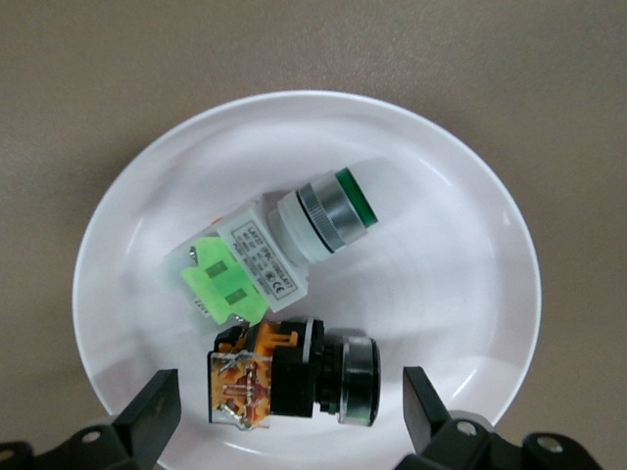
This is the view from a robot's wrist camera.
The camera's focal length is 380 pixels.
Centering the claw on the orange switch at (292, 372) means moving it 2 millimetres right and 11 millimetres up.
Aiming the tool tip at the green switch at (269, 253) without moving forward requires 5 millimetres left and 58 millimetres up.
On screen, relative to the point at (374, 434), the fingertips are higher.
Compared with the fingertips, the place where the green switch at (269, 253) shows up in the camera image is higher.
